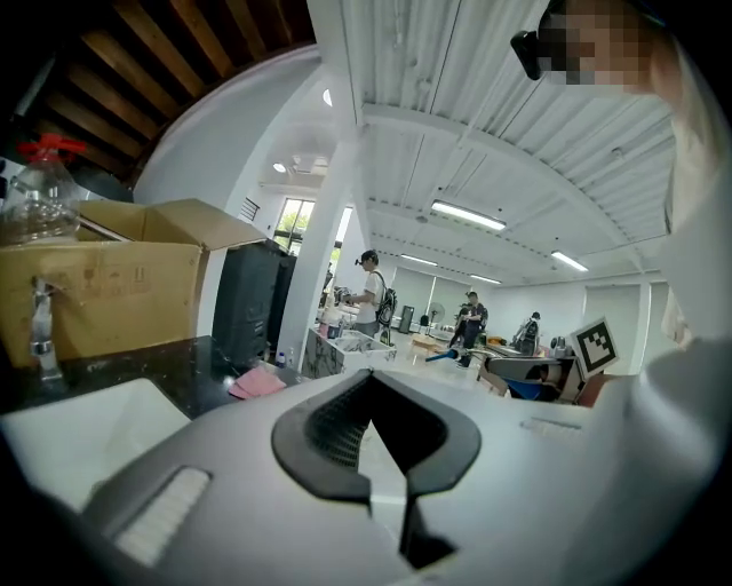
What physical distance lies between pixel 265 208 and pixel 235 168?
5153 millimetres

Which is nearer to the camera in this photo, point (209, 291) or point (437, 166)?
point (209, 291)

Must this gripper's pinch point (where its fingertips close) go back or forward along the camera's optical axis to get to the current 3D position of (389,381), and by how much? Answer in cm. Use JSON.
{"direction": "back", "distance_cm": 1.8}

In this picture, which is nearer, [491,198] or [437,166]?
[437,166]

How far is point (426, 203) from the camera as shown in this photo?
2.61 meters

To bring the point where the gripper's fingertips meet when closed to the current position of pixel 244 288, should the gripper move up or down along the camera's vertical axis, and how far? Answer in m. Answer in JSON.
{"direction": "up", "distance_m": 0.052}

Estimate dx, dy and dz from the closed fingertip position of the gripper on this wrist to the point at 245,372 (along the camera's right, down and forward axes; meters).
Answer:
(-0.321, 0.161, 0.251)

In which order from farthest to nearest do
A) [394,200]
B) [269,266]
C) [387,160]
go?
[394,200]
[387,160]
[269,266]

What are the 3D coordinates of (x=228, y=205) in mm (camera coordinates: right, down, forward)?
(-629, -376, 606)

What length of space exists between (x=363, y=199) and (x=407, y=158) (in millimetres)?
1019

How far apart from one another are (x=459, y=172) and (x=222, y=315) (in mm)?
2728

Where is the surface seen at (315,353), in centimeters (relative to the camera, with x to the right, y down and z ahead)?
(-33.9, 41.3, 104.2)

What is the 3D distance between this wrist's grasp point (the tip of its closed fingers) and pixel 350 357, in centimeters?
81.0

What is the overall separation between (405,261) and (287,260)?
10.802ft

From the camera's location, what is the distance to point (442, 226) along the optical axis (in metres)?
2.90

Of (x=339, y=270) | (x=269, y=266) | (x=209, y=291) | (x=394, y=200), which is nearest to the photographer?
(x=209, y=291)

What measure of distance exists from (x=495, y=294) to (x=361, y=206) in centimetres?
434.8

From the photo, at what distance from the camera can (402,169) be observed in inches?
79.50

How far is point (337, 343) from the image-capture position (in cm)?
119.8

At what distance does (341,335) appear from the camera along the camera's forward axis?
1234mm

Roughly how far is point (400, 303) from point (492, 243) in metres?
2.45

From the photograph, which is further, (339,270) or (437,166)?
(339,270)

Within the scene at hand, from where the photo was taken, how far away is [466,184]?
6.349 feet

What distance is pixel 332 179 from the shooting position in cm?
145.1

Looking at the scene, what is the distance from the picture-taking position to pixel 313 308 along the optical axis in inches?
58.63

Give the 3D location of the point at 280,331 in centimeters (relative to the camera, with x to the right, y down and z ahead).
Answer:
(-76.9, 37.6, 140.5)

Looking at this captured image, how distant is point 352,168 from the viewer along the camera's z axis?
4.838 ft
